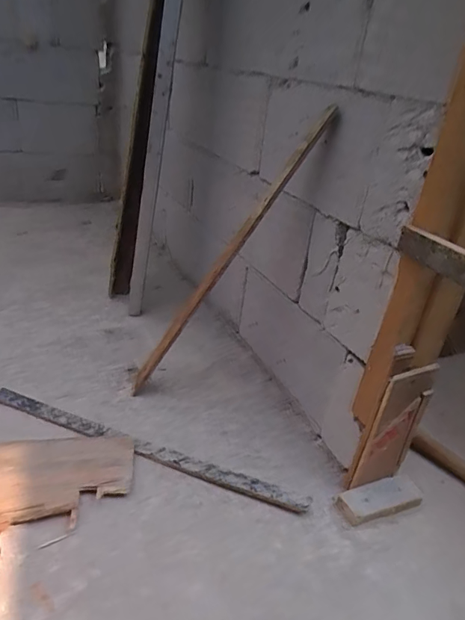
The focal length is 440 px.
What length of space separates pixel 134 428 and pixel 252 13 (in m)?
0.867

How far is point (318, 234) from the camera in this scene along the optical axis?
2.636ft

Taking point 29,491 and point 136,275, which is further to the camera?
point 136,275

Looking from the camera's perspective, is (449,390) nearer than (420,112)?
No

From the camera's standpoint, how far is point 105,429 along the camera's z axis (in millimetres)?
844

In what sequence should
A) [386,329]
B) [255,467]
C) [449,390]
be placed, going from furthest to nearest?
[449,390] → [255,467] → [386,329]

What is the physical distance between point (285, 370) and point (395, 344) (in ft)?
1.182

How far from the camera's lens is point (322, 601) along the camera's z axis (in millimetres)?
637

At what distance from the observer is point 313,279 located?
843 millimetres

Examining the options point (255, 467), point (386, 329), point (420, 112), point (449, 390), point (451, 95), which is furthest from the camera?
point (449, 390)

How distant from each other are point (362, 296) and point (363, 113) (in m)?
0.279

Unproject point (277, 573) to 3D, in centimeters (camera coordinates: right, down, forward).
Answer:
(6.8, 39.4, 66.5)

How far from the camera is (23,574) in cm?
61.8

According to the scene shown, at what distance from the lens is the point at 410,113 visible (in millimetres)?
593

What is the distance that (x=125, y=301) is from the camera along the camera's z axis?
127.6 centimetres

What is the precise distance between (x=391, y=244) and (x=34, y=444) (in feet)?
2.279

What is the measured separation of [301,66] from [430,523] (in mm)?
834

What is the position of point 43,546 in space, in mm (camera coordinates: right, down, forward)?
(-276, 346, 651)

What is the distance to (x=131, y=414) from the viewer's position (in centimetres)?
91.0

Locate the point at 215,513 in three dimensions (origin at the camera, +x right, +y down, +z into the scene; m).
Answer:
(-0.028, 0.337, 0.736)

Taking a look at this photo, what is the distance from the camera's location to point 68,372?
1.018 metres

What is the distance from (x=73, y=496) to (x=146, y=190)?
68.6 centimetres

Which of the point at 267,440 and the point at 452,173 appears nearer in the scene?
the point at 452,173
